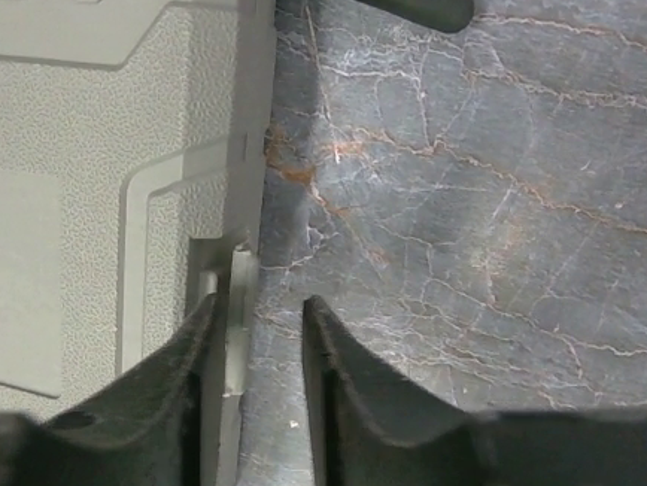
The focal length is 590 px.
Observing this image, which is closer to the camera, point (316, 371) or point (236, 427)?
point (316, 371)

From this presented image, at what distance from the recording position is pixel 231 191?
0.489ft

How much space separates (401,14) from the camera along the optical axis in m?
0.16

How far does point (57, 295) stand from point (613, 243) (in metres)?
0.16

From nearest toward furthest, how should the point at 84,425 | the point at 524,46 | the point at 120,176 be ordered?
1. the point at 84,425
2. the point at 120,176
3. the point at 524,46

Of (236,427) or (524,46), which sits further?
(236,427)

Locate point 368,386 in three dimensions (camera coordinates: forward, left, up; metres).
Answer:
(0.089, -0.007, -0.022)

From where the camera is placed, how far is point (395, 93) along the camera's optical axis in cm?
17.2

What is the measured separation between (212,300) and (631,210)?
0.386ft

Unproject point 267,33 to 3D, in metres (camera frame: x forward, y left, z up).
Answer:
(0.155, 0.015, 0.056)

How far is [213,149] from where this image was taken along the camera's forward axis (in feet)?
0.46

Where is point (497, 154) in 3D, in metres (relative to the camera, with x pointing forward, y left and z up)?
(0.171, -0.049, 0.025)

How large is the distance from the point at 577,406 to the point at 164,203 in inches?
5.41

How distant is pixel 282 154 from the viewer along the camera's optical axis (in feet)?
0.60

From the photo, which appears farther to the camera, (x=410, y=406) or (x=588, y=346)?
(x=588, y=346)

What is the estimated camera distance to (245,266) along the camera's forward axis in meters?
0.16

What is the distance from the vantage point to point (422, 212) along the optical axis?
0.18 metres

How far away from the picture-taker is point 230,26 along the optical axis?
133 millimetres

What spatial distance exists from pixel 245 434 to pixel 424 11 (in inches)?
5.93

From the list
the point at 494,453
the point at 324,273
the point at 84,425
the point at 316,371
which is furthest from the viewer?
the point at 324,273

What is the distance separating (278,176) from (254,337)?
5.6cm

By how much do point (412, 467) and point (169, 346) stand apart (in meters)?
0.07

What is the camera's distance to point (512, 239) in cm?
17.6
